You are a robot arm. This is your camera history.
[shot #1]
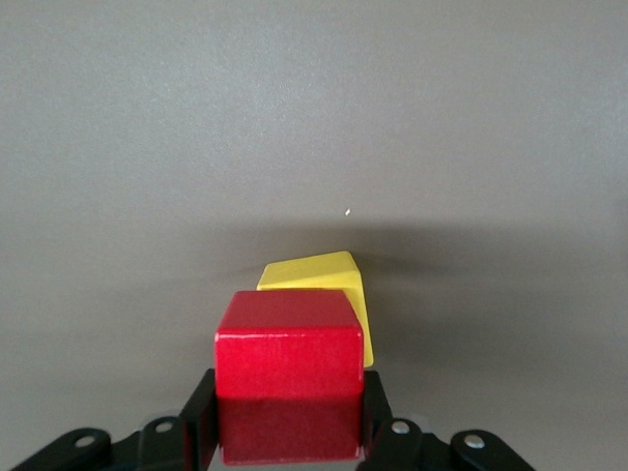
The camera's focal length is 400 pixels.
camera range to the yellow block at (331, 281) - 190 mm
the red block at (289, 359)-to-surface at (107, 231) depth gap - 99 mm
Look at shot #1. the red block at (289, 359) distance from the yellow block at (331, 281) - 62 mm
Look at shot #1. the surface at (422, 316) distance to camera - 244 mm
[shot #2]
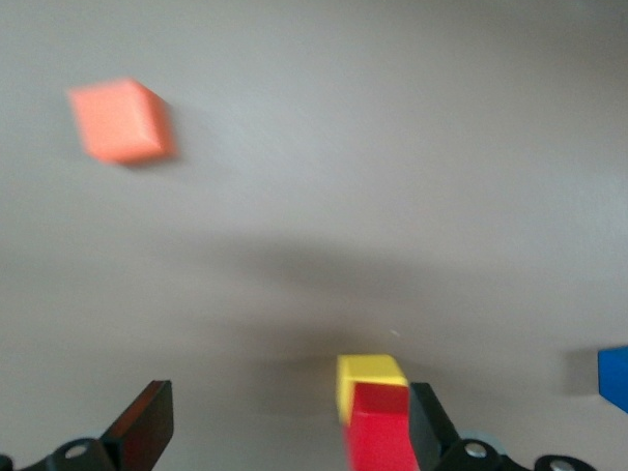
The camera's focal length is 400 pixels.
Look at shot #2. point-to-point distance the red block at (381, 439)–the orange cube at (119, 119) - 303 mm
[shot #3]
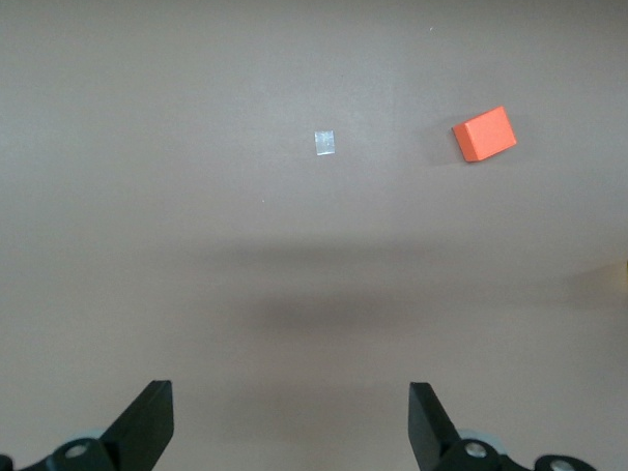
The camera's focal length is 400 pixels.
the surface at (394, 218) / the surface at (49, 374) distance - 554 mm
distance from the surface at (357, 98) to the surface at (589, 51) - 298 mm
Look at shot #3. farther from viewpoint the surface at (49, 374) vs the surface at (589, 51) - the surface at (49, 374)
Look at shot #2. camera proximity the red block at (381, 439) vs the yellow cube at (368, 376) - the red block
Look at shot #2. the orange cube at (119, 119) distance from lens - 304 mm
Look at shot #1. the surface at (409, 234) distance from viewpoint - 236 mm
